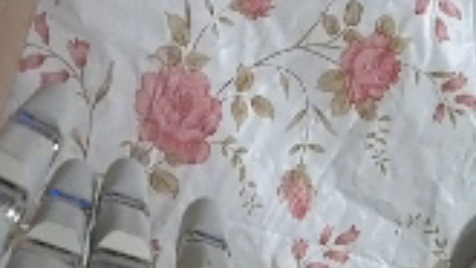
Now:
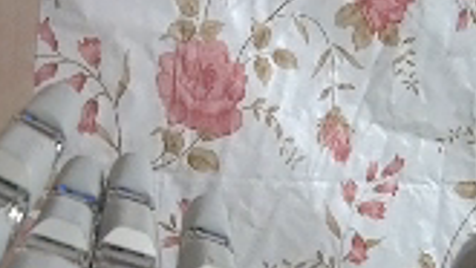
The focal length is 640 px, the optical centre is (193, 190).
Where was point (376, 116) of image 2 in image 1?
[340, 183]
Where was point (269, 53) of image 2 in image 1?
[248, 97]
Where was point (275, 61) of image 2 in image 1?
[252, 107]
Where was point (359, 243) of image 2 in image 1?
out of view
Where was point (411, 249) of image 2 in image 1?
out of view
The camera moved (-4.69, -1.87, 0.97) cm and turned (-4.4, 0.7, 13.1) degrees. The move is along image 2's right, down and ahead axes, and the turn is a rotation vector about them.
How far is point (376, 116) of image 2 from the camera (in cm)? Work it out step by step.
In image 1: (340, 183)
Lens distortion: small, but non-square pixels can throw off triangulation
Depth by eye: about 58.1 cm
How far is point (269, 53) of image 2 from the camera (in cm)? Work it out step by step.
In image 1: (248, 97)
Lens distortion: small, but non-square pixels can throw off triangulation
Depth by eye: about 56.0 cm
